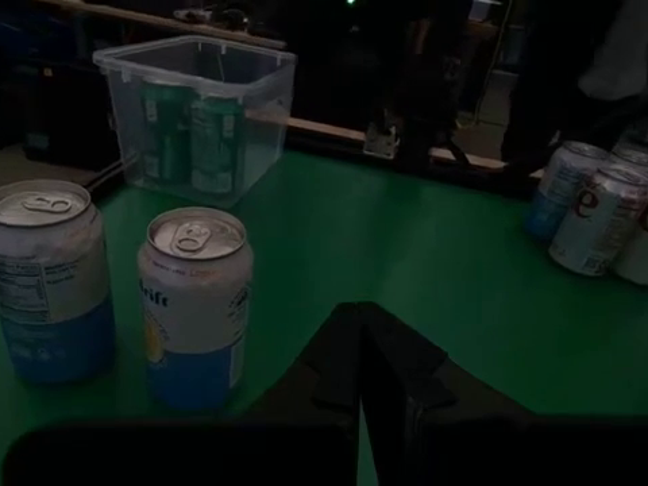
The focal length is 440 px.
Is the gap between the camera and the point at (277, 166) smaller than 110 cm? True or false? true
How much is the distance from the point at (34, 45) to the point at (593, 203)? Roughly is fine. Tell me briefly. About 303 cm apart.
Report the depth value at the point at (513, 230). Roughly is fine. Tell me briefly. 60 cm.
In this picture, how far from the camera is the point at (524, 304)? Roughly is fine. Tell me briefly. Looks like 45 cm.
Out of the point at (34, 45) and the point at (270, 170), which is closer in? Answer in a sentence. The point at (270, 170) is nearer the lens.
